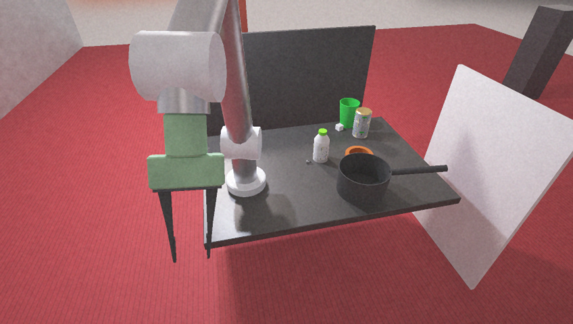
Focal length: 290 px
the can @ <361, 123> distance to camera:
1.22 metres
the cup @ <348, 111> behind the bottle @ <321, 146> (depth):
0.19 metres
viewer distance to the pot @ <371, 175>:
1.06 metres
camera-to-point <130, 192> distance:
2.02 metres
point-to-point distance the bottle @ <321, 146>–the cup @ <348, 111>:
0.28 metres
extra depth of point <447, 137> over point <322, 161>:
0.36 metres
